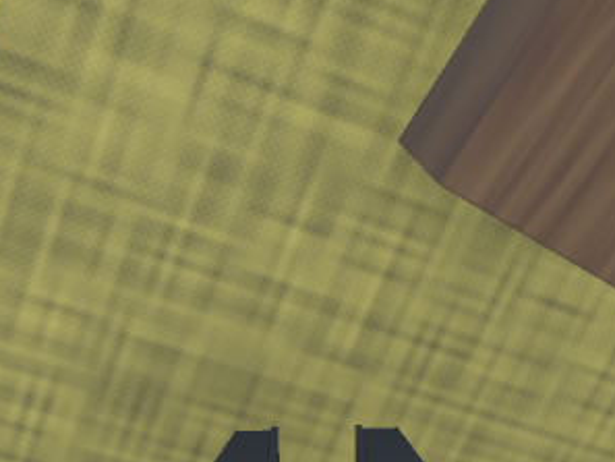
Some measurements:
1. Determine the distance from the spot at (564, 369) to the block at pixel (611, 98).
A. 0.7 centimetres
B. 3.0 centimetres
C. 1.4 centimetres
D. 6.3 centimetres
D
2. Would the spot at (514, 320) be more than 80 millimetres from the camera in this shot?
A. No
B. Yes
B
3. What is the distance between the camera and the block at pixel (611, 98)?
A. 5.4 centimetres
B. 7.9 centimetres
B
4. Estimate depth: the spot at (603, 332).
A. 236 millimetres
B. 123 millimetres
B
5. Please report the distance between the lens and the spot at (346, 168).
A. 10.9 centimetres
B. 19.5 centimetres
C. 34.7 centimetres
A
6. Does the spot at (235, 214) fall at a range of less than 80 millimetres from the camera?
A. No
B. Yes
A
